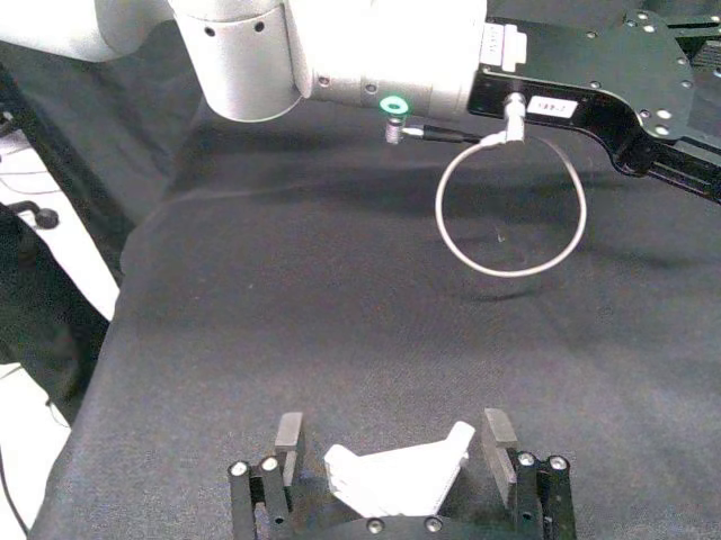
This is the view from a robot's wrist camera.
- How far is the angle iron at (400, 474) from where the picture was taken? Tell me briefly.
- Roughly 157mm from the viewpoint.
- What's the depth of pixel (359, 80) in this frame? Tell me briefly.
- Roughly 202mm.
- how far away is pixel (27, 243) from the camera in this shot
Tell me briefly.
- 707mm from the camera.
